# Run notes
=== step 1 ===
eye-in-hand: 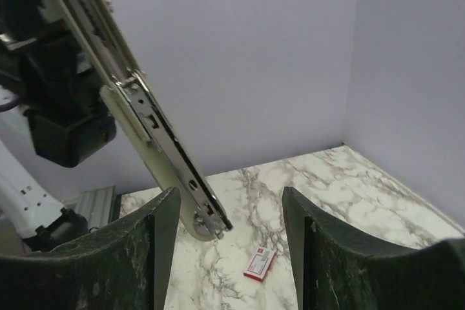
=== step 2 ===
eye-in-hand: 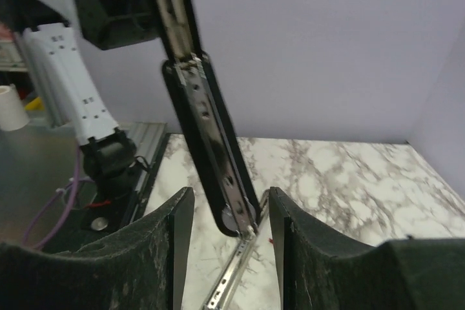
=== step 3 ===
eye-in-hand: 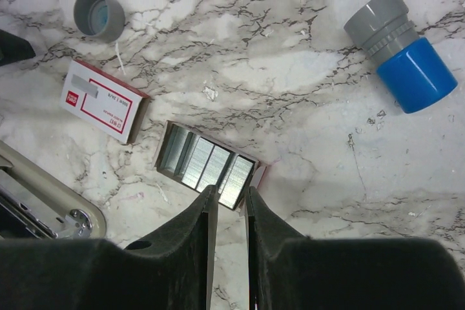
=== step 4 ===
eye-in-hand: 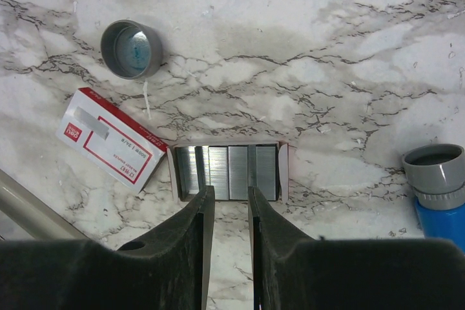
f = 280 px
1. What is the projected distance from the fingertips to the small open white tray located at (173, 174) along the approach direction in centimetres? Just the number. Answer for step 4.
3.3
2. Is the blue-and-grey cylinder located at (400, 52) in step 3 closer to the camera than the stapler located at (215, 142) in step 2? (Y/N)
Y
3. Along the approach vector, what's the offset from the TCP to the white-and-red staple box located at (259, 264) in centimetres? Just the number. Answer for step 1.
10.5
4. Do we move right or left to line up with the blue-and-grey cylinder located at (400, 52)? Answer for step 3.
right
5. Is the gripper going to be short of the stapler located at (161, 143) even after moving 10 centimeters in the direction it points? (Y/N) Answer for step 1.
N
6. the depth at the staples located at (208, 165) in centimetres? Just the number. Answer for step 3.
20.3
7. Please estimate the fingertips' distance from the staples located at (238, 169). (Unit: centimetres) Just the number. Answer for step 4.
4.0
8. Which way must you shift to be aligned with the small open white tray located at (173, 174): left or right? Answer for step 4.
left
